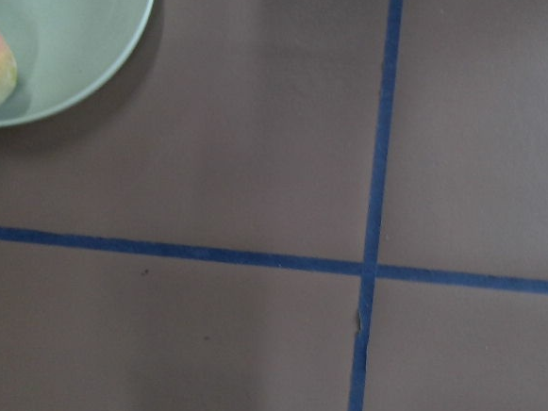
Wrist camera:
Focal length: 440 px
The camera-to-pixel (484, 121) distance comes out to 0.320 m.
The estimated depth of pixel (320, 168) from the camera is 0.321 m.
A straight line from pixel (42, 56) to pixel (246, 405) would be 0.296 m long.
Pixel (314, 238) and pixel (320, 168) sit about 0.052 m from each other.
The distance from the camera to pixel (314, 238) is 0.317 m.
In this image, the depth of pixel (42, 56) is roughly 0.327 m.
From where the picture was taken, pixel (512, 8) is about 0.326 m away.
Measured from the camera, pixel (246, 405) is 0.310 m away.
